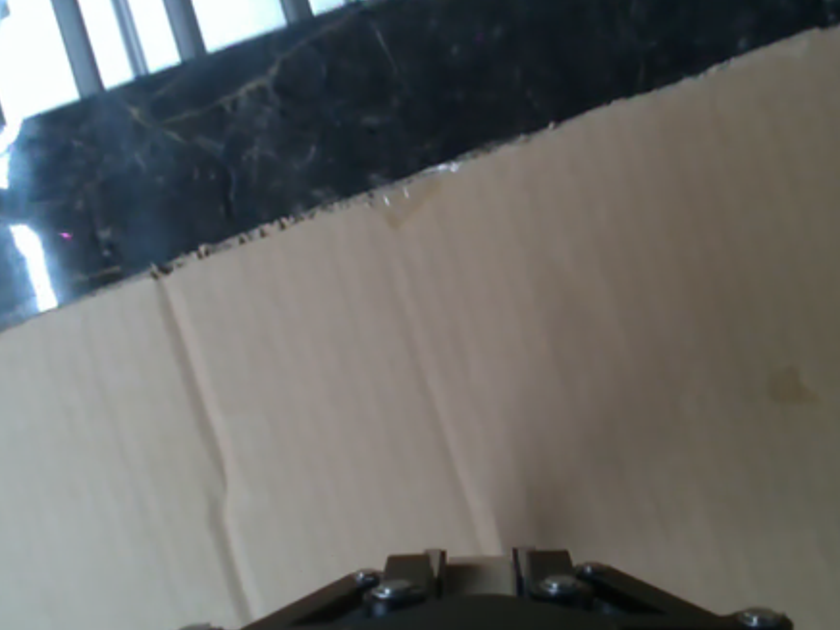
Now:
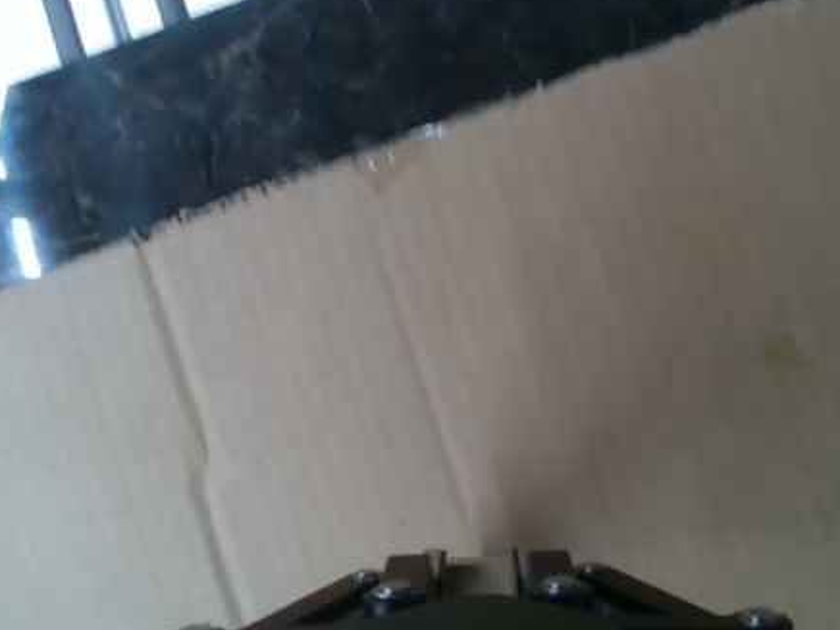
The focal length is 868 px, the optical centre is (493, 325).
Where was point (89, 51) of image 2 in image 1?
[107, 85]
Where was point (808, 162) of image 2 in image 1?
[813, 201]
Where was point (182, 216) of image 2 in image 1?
[201, 252]
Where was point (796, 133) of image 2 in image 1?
[802, 173]
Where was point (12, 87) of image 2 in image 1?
[30, 120]
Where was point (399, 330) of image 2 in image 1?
[414, 361]
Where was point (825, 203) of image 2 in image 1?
[830, 240]
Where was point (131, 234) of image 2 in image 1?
[152, 268]
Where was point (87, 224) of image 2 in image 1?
[107, 257]
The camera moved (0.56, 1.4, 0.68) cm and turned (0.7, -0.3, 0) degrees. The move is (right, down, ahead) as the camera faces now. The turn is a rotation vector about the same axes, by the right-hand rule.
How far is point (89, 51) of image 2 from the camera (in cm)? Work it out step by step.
Match in image 1: (107, 85)
Lens distortion: small
Corrected for the turn = (107, 85) rotated by (-0.7, 0.3, 0) degrees = (114, 97)
Shift in y = 97 − 51 = 46 px
Pixels from centre = 97 − 325 = -228 px
Depth = (focal length × move down − pixels from centre × move ahead) ÷ shift = (868 × 1.4 − (-228) × 0.68) ÷ 46 = (1215.2 − (-155.04)) ÷ 46 = 1370.24 ÷ 46 = 29.8 cm
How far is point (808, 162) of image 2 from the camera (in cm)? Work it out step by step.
Match in image 1: (813, 201)
Lens distortion: small
Corrected for the turn = (813, 201) rotated by (-0.7, 0.3, 0) degrees = (818, 212)
Shift in y = 212 − 162 = 50 px
Pixels from centre = 212 − 325 = -113 px
Depth = (focal length × move down − pixels from centre × move ahead) ÷ shift = (868 × 1.4 − (-113) × 0.68) ÷ 50 = (1215.2 − (-76.84)) ÷ 50 = 1292.04 ÷ 50 = 25.8 cm
